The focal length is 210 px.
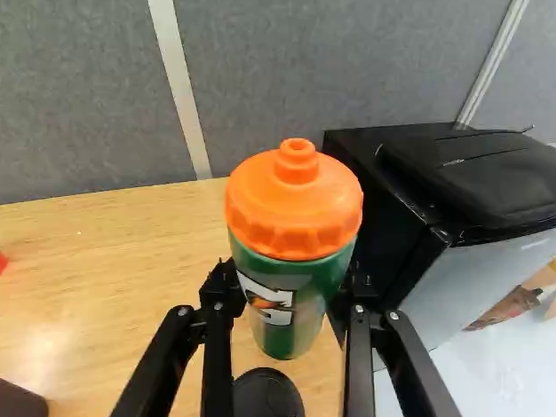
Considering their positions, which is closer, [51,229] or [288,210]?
[288,210]

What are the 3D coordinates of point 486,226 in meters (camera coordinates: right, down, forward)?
(0.266, 0.023, 0.255)

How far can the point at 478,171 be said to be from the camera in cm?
30.5

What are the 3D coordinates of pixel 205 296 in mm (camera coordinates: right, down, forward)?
(-42, 51, 121)

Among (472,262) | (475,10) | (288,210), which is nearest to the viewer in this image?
(288,210)

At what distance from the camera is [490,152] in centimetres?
34.8

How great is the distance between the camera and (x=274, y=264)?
0.085m

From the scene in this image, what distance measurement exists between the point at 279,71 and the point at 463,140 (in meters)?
0.389

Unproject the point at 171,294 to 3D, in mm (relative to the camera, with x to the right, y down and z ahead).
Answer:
(-154, 125, 307)

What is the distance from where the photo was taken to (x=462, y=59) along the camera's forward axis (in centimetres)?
53.0

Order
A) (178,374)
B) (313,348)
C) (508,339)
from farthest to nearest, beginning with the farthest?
(508,339)
(313,348)
(178,374)

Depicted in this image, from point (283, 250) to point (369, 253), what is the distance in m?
0.397

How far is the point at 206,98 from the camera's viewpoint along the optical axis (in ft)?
1.510

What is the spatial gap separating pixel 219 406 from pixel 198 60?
510mm

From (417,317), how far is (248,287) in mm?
490

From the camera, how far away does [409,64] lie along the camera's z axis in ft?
1.665

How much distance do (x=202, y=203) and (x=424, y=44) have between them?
0.630m

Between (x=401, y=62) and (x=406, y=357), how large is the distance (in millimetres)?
628

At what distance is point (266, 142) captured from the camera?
0.549 meters

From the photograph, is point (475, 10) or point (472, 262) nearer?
point (472, 262)

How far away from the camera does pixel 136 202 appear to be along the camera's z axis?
47.4cm

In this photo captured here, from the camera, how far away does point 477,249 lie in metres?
0.281

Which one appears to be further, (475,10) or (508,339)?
(508,339)
